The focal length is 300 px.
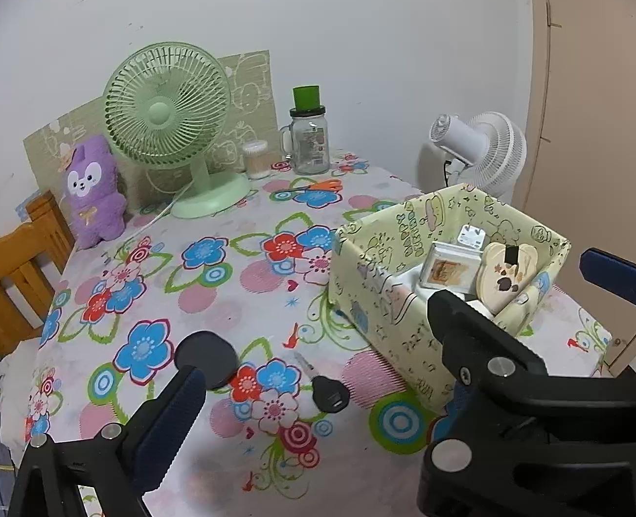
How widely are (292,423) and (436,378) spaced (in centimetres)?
12.1

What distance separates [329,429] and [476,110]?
107.2cm

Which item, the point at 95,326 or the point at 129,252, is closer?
the point at 95,326

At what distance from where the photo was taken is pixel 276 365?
268 millimetres

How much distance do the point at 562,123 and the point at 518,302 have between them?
114.7 cm

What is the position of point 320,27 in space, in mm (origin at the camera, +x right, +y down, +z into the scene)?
(1, -548, 556)

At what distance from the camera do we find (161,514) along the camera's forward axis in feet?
0.492

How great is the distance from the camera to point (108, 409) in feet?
0.750

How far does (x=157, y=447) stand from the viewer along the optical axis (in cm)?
6.7

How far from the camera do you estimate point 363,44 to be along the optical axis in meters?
0.618

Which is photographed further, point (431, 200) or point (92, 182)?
point (92, 182)

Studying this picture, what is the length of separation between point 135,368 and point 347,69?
0.752 m

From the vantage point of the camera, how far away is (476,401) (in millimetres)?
57

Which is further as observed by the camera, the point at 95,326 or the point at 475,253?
the point at 95,326

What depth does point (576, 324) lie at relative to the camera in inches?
9.95

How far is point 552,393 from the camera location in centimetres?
4.6

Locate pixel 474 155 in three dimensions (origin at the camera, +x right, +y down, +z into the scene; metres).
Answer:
(0.427, -0.291, 0.717)

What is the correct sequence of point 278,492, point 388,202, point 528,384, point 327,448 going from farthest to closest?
point 388,202 > point 327,448 > point 278,492 > point 528,384

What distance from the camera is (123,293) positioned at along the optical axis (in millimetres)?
371

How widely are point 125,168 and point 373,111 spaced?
63.2 centimetres

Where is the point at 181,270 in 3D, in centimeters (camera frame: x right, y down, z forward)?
(-19.5, 1.5, 39.9)

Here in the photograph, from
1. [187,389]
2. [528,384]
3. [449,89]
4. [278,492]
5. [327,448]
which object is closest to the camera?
[528,384]

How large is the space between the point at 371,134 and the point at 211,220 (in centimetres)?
50.9
